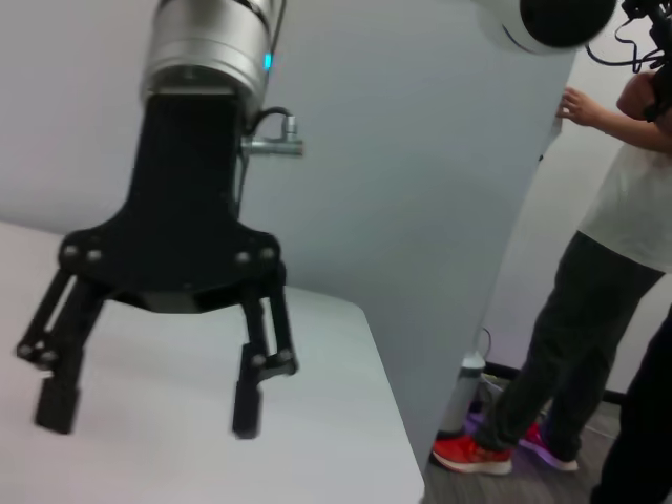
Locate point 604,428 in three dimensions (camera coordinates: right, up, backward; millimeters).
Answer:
(1054, -663, -2477)

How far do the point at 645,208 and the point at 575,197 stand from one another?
0.91m

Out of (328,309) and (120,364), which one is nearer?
(120,364)

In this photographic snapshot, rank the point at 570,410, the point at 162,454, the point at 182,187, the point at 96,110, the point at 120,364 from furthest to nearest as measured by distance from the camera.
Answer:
the point at 570,410 > the point at 96,110 > the point at 120,364 > the point at 162,454 > the point at 182,187

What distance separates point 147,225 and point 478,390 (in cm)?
219.0

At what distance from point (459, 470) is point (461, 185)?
126.2cm

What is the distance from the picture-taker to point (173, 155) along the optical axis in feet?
0.97

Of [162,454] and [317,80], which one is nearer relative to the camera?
[162,454]

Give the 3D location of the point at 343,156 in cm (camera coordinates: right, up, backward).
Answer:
(1.8, 12.6, -81.1)

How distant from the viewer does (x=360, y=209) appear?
83.5cm

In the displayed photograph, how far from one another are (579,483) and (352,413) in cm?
176.4

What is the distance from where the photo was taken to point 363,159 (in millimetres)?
815

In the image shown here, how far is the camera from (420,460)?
38.07 inches

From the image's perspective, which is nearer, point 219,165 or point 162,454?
point 219,165

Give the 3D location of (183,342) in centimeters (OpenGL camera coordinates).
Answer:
(-13.3, -7.9, -58.4)

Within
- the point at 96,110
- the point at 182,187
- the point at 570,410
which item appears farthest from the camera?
the point at 570,410

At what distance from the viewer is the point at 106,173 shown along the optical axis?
0.78 meters

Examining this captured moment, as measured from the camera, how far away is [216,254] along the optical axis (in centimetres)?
27.3

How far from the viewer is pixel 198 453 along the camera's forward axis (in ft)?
1.42

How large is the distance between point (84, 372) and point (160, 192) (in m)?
0.26

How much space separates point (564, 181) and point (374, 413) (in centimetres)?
209.6

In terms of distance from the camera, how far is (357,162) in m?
0.82

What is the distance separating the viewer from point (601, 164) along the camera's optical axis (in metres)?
2.42
